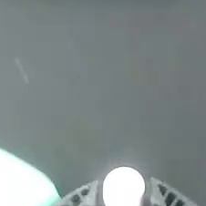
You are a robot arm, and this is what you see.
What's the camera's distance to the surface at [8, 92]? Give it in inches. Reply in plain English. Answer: The range from the camera to the surface at [8, 92] is 16.3in.
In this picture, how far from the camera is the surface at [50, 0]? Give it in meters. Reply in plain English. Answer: The z-distance from the camera to the surface at [50, 0] is 0.485m.
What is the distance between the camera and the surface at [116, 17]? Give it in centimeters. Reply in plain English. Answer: From where the picture was taken, the surface at [116, 17] is about 45.8cm away.
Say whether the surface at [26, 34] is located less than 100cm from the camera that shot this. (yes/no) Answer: yes
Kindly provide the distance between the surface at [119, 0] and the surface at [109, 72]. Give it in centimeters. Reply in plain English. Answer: The distance separating the surface at [119, 0] and the surface at [109, 72] is roughly 10.3cm.
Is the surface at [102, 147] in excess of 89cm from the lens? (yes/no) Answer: no
